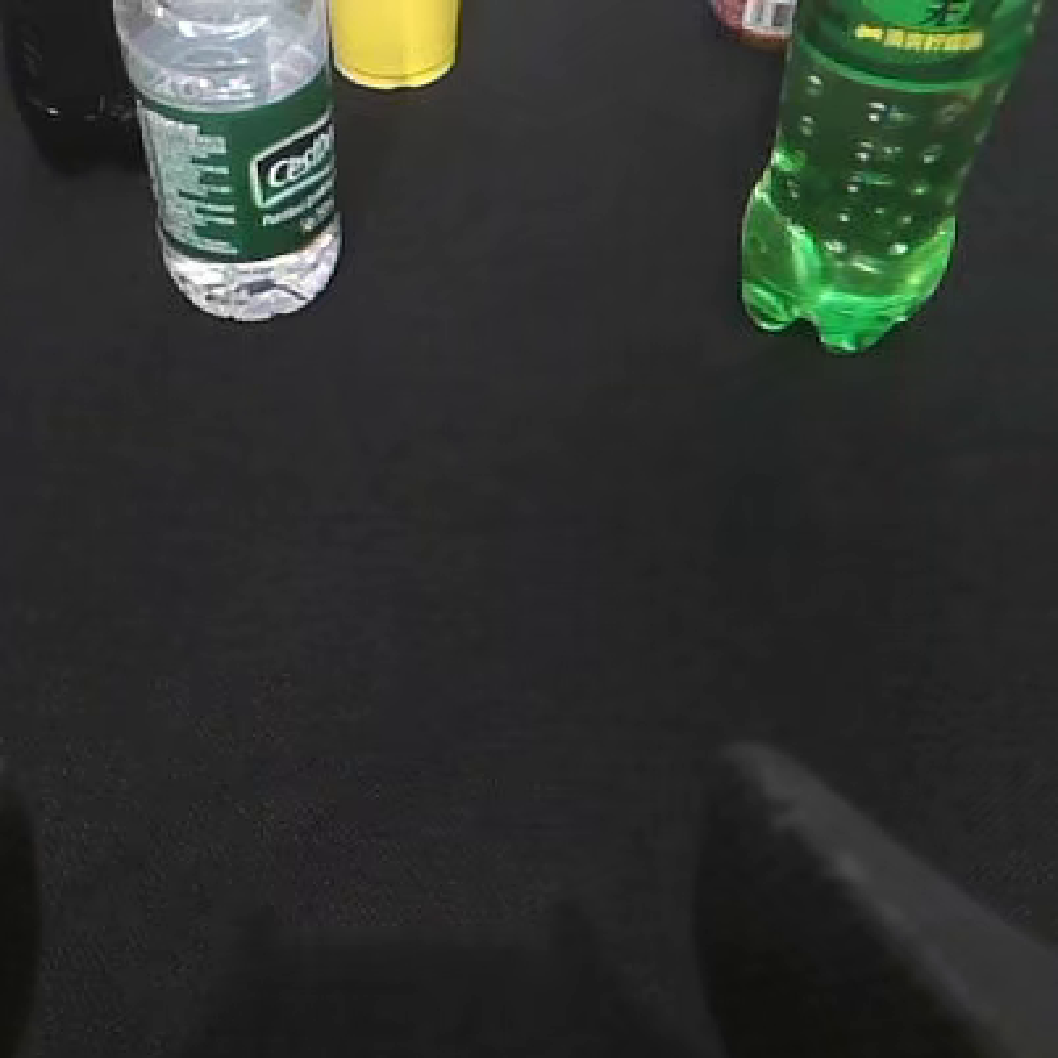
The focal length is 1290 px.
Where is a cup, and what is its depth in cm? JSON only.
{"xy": [388, 40], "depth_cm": 46.3}
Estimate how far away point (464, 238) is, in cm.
42.3
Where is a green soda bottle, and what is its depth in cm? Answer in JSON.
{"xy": [896, 85], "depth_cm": 30.4}
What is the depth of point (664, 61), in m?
0.480
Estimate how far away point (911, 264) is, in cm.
36.2
